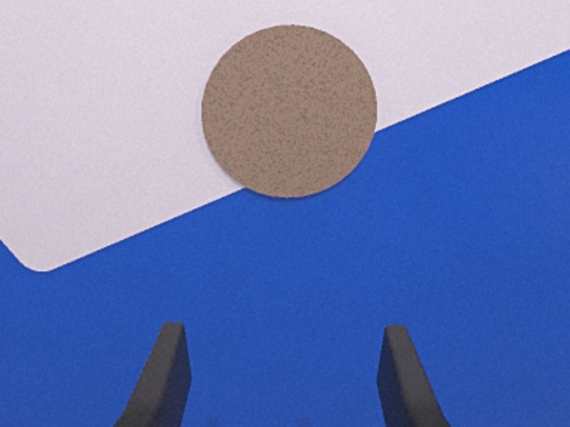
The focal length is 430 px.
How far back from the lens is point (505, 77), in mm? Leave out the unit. 252
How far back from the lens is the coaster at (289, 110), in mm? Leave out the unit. 250
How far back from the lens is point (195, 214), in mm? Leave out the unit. 287
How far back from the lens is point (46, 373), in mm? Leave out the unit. 351
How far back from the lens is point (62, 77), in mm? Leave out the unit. 239
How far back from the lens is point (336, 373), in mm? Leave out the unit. 366
